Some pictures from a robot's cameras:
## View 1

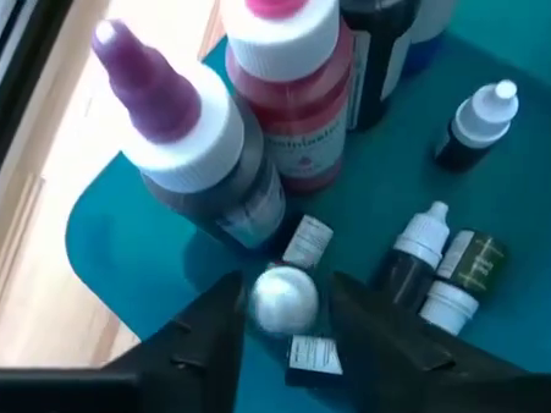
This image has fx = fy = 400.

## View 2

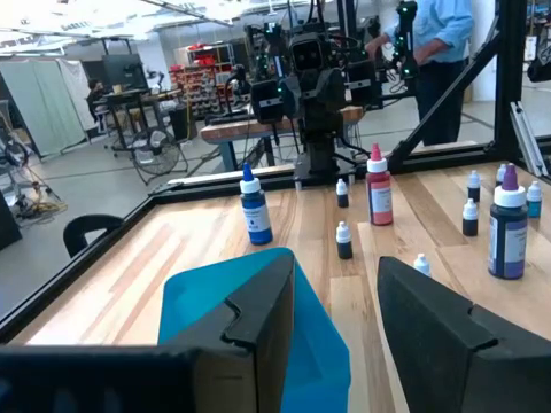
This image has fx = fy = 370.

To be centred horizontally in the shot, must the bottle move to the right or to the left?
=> left
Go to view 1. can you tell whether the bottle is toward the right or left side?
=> right
